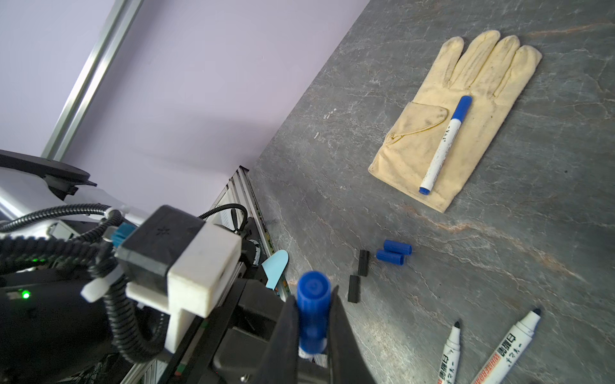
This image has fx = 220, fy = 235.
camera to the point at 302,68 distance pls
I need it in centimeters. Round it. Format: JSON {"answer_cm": 62}
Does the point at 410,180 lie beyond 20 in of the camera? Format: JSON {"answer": false}
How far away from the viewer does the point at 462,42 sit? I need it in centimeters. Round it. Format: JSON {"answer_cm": 33}
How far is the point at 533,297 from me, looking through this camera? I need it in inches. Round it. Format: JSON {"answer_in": 8}
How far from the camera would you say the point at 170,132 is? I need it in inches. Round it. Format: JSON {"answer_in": 23}
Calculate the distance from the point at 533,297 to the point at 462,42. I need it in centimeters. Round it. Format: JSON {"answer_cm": 33}
